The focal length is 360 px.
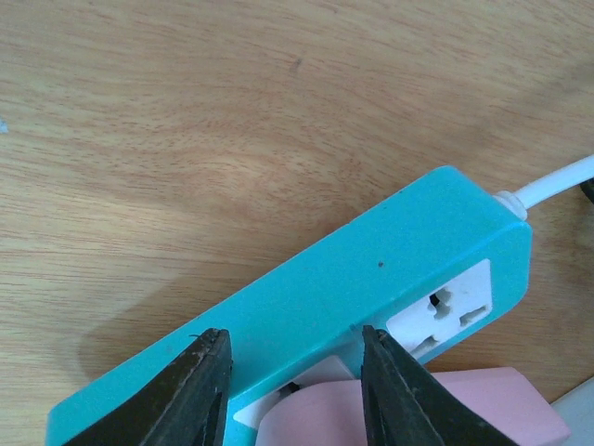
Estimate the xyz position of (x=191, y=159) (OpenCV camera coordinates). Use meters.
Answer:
(-0.033, -0.020, 0.118)

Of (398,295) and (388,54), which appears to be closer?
(398,295)

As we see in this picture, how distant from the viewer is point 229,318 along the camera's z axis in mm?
109

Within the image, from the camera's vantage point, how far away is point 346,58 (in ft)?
0.39

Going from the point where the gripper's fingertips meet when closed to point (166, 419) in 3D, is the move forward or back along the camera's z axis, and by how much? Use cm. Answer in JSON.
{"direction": "back", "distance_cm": 4.1}

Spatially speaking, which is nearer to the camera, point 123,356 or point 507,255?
point 507,255

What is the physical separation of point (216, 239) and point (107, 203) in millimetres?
37

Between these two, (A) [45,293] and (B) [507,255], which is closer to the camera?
(B) [507,255]

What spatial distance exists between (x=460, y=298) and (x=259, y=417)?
67 mm

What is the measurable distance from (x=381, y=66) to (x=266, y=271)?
0.08 m

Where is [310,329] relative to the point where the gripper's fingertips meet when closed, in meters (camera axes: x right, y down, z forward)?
(0.004, -0.005, 0.002)

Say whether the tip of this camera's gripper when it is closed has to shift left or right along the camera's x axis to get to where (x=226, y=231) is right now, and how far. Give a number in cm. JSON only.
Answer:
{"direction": "left", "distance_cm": 2.4}

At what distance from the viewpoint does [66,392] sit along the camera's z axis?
135mm

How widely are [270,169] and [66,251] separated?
7.3 cm

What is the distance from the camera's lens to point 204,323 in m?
0.11

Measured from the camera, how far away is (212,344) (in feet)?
0.27

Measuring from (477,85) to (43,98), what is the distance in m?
0.14

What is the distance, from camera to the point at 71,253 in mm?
120

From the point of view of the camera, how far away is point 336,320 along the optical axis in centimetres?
9.6

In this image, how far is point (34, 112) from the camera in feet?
0.35

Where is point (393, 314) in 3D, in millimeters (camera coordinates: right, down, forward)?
(26, 25, 97)

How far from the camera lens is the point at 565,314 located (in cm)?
16.9

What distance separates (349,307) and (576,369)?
0.16 meters

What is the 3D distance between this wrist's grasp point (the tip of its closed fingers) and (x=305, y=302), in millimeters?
13

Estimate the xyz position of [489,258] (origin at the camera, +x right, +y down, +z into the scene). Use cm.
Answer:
(5.3, 1.0, 9.7)
